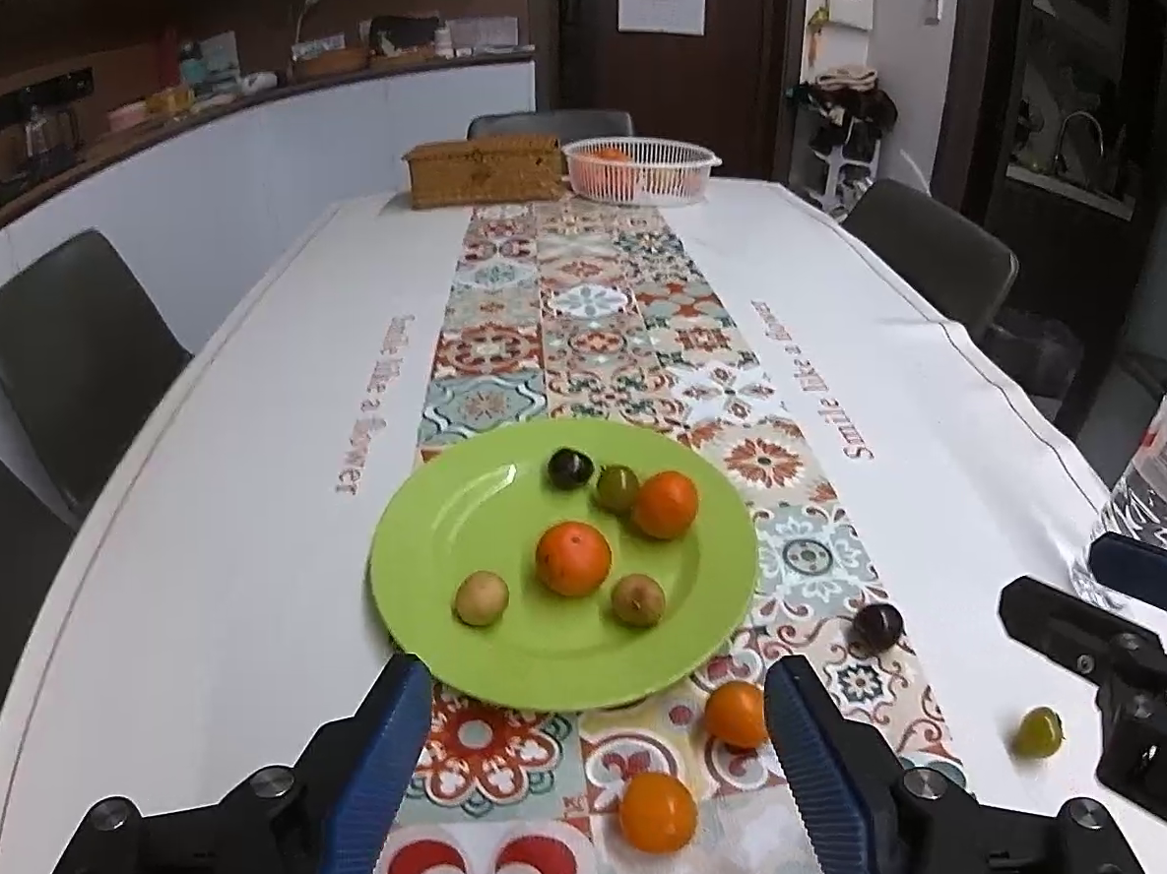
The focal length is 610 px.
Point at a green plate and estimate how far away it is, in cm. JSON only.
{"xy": [448, 628], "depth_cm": 30.3}
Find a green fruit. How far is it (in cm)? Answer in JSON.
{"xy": [1039, 731], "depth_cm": 24.1}
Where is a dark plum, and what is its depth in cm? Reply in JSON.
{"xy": [878, 625], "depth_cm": 29.8}
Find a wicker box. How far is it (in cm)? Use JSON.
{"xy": [485, 169], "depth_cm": 86.7}
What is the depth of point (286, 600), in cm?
33.0
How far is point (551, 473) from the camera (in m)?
0.38
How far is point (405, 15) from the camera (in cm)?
146.1
